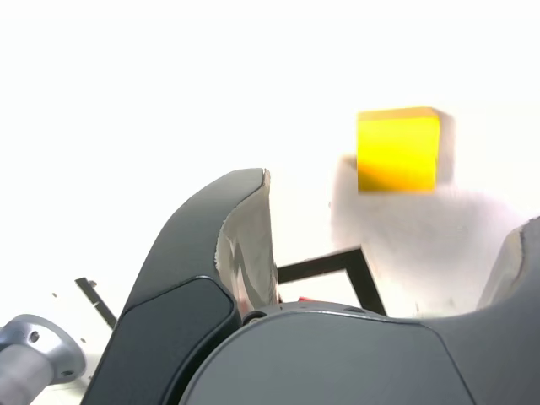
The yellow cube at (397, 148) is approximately 44 mm in width.
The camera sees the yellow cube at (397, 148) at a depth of 183 mm.
